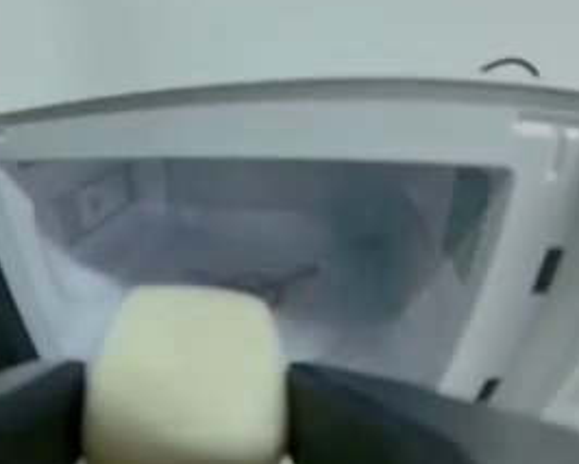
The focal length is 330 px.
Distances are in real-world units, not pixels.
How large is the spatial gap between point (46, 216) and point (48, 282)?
5.5 cm

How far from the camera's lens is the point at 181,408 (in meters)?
0.075

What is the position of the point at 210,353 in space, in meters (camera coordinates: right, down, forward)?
(-0.021, 0.034, 0.087)

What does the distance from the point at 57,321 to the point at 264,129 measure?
0.795 feet

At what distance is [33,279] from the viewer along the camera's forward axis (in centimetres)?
19.7

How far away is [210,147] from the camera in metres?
0.130

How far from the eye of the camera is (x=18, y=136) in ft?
0.447

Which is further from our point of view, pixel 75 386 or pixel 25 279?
pixel 25 279

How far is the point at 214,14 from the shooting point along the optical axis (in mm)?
477

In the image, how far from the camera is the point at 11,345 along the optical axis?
7.48 inches

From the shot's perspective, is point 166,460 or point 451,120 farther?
point 451,120

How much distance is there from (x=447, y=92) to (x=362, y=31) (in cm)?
45.6

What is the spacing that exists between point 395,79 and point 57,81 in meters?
0.713

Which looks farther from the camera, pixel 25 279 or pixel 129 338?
pixel 25 279

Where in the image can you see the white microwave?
(525, 201)

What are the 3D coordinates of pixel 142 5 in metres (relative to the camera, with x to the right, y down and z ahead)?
(-0.239, -0.413, 0.468)

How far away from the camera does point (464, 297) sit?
16.6 centimetres

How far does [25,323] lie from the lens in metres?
0.204
